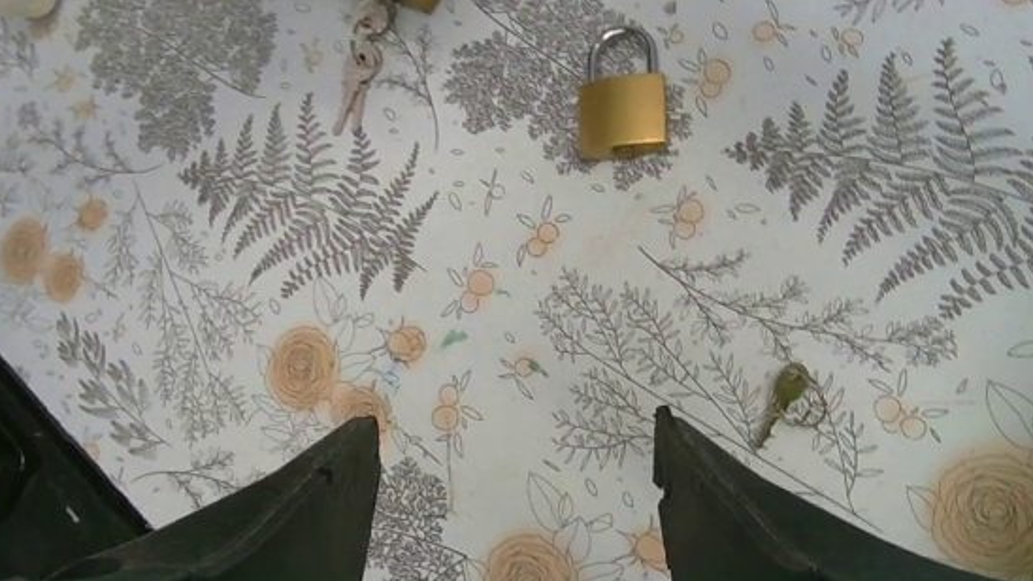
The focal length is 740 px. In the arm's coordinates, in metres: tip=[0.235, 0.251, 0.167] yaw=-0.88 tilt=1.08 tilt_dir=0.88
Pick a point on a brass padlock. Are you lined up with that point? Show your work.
Brass padlock: pixel (621, 114)
Where the gripper would land, going straight down: (655, 452)
Error right in the picture ≈ -0.007 m
Error up in the picture ≈ 0.136 m
Picture right, in the arm's axes = (cos(yaw), sin(yaw)) = (cos(-0.88), sin(-0.88)) = (0.637, -0.771)
Picture up, in the arm's axes = (-sin(yaw), cos(yaw)) = (0.771, 0.637)
Move = error right × picture right + error up × picture up = -0.007 × (0.637, -0.771) + 0.136 × (0.771, 0.637) = (0.100, 0.092) m
Target = tip + move = (0.235, 0.251) + (0.100, 0.092) = (0.335, 0.343) m
Distance to move = √(0.100² + 0.092²) = 0.136 m
Lined up (within 0.02 m)? 0.136 ≥ 0.02, so no
